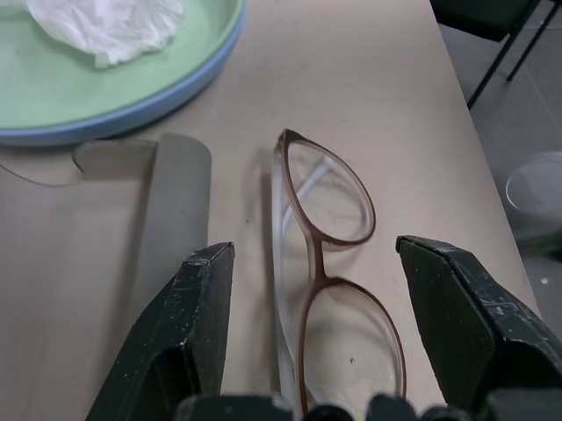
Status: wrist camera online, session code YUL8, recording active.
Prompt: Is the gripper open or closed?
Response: The gripper is open.

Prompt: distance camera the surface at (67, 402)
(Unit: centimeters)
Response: It's about 10.7 cm away.

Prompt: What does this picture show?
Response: A pair of brown-framed glasses lies on a light table between two black gripper fingers, with a green and blue dish holding a crumpled white item nearby.

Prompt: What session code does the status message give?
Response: YUL8

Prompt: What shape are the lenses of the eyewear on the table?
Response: The lenses are rounded.

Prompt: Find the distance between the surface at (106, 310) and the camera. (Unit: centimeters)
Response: 12.2 cm from the camera.

